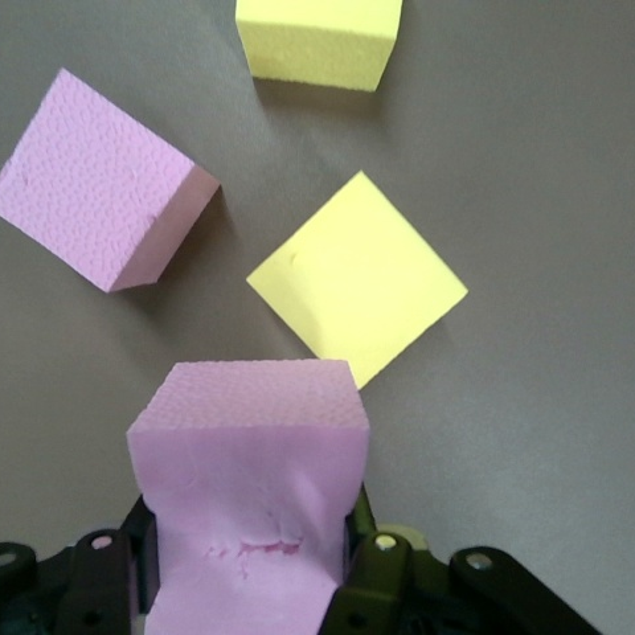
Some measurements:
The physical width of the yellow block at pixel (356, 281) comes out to 6 centimetres.
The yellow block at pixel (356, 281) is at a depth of 20 centimetres.
